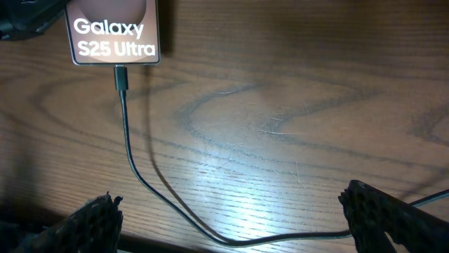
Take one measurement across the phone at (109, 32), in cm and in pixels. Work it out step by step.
True size ~ 7.6 cm
Edges: (68, 32), (158, 32)
Size in the image = 158 - 68 = 90 px
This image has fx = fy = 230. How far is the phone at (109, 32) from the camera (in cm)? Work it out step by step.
Distance = focal length * true size / size in the image = 230 * 7.6 / 90 = 19.4 cm
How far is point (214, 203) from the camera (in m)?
0.263
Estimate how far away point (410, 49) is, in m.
0.205
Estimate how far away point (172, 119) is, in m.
0.262
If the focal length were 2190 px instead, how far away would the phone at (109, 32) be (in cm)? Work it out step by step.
Distance = focal length * true size / size in the image = 2190 * 7.6 / 90 = 184.9 cm
